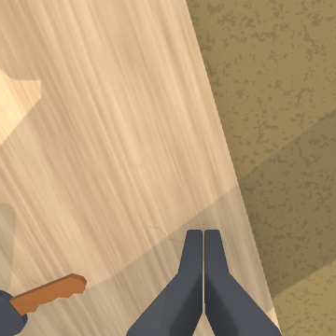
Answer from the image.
From where this photo was taken, how far away is the surface at <124, 20> in metres? No need to be exact.
Answer:
0.10 m
What distance separates the key located at <11, 310> from the camera in metres? No need to be exact.
Answer:
0.15 m
Quick one: depth of the surface at <11, 5> in metres? No need to be exact.
Answer:
0.11 m
Could you work out the distance between the surface at <140, 3> and the key located at <11, 310> in metres? No need to be exact.
Answer:
0.12 m
Of the two, the surface at <34, 291> and the surface at <204, 4>, which one is farther back?
Answer:
the surface at <34, 291>
Does the surface at <140, 3> lie beyond 0.08 m of the camera? Reply YES or NO.
Answer:
YES
Judging from the image, how far is the surface at <11, 5> from the surface at <204, 4> in metres? No need to be exact.
Answer:
0.05 m
